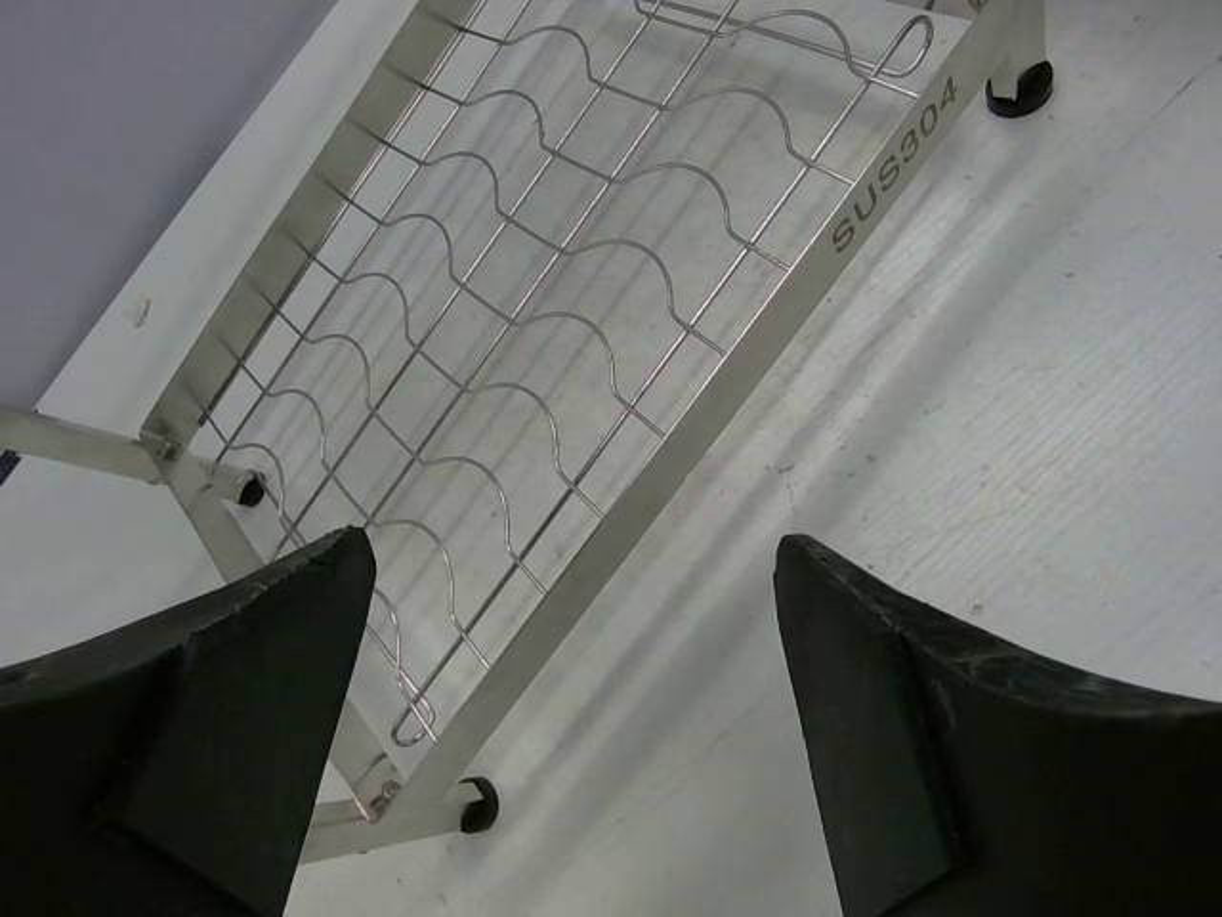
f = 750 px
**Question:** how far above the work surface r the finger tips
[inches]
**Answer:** 6.5 in

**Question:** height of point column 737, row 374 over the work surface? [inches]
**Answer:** 2.6 in

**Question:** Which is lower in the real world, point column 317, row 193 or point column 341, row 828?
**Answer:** Point column 317, row 193

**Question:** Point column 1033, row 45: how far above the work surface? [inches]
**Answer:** 1.0 in

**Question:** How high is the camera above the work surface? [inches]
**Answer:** 11.5 in

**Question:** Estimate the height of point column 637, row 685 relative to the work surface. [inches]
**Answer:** 0.0 in

